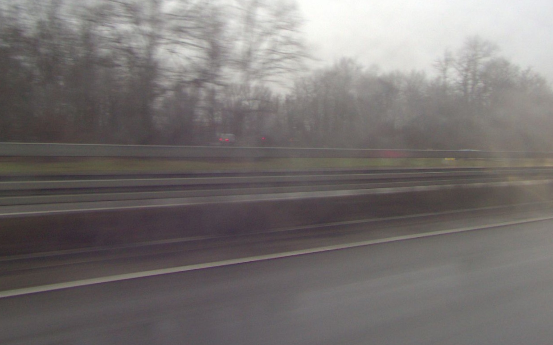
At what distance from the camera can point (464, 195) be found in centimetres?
1072

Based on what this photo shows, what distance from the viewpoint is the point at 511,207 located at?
11.5m

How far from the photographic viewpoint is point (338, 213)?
26.7 ft

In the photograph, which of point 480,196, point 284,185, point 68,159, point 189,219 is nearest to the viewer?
point 68,159

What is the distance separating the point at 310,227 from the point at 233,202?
153cm

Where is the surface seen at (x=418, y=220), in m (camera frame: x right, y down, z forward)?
(2.80, 0.90, 9.18)

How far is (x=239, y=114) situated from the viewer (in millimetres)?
36131

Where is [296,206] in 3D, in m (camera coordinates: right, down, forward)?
(0.35, 0.62, 8.56)

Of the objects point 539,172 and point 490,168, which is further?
point 539,172

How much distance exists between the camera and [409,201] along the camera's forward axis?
9.97 m

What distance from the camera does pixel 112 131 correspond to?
6.46 meters

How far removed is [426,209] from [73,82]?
40689 millimetres

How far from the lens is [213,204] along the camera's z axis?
686 centimetres

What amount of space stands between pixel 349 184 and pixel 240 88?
27.8 metres

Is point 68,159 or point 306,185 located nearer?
point 68,159

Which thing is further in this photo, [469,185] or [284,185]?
[469,185]

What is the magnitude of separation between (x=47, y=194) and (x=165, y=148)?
1942mm

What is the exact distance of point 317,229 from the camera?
7635mm

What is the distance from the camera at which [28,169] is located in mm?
5906

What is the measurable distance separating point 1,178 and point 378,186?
27.8 feet

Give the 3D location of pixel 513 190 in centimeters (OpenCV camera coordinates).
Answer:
(615, 42, 1221)

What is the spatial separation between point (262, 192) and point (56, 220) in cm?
363

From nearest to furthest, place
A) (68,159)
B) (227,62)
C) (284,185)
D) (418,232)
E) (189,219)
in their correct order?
(68,159) < (189,219) < (418,232) < (284,185) < (227,62)
